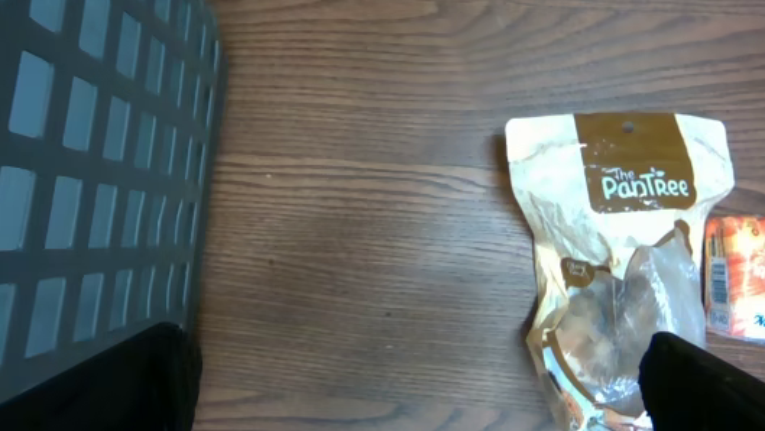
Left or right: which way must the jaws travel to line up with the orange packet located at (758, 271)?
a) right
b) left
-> a)
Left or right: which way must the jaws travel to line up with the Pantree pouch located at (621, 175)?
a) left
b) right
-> b)
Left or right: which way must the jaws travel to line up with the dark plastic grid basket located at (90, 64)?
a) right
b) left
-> b)
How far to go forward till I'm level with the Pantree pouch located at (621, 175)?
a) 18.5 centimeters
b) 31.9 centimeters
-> a)
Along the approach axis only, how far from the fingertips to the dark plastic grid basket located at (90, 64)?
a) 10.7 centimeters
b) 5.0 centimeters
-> a)
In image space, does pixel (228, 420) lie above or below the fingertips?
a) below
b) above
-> a)
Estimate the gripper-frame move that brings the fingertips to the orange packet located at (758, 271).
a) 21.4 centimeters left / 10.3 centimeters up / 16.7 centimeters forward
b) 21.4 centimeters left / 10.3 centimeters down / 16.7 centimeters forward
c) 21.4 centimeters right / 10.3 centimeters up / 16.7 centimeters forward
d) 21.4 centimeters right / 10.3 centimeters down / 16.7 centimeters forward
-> d)
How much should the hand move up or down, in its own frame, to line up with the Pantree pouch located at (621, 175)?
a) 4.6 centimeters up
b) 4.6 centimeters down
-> b)
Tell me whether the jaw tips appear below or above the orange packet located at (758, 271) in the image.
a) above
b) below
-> b)
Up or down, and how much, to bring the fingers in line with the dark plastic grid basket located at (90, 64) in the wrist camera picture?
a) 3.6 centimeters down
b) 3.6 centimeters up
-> b)
